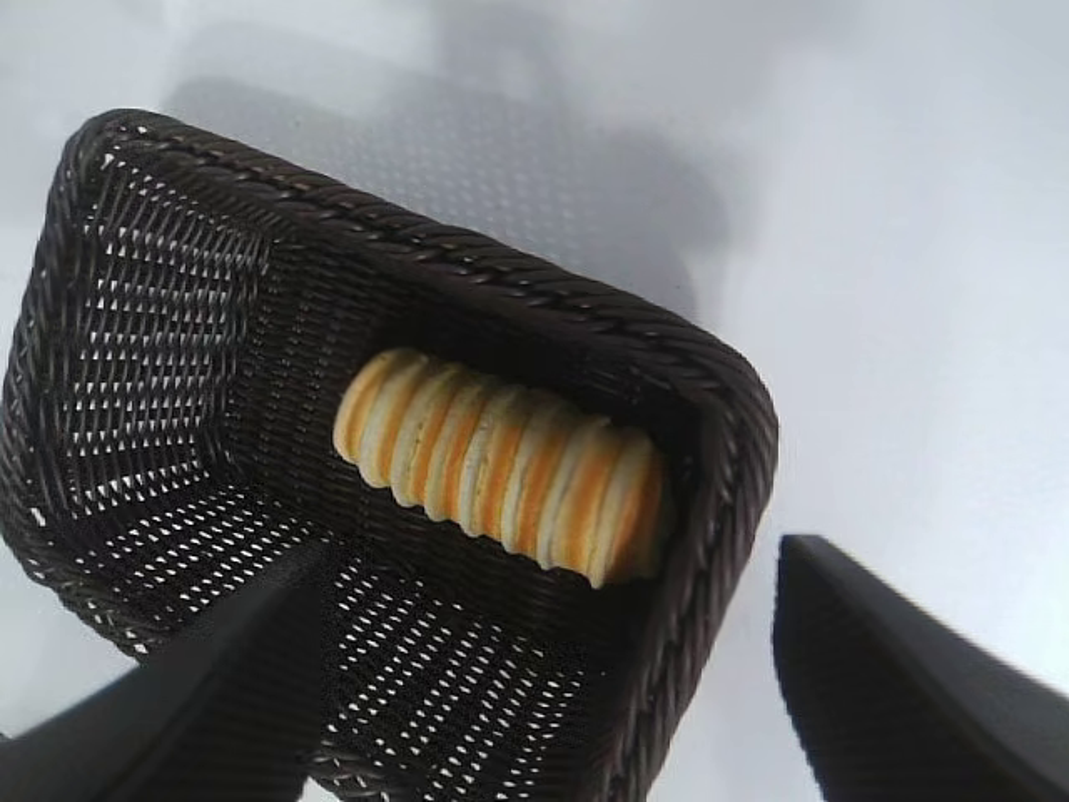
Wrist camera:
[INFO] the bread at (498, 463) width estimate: 5.9 cm
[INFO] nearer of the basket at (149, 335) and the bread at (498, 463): the bread
